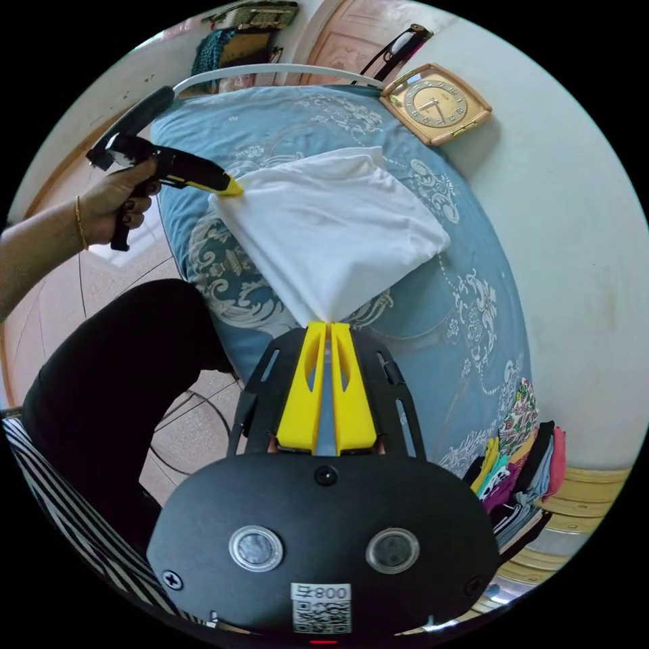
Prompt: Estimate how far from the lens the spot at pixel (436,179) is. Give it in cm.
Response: 55 centimetres

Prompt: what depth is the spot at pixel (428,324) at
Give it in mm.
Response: 460 millimetres

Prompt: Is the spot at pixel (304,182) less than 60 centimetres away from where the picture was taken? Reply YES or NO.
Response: YES

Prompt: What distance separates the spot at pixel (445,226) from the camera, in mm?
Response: 525 millimetres

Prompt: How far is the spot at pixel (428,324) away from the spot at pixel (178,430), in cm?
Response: 132 centimetres

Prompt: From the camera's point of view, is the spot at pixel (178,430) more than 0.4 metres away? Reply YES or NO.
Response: YES

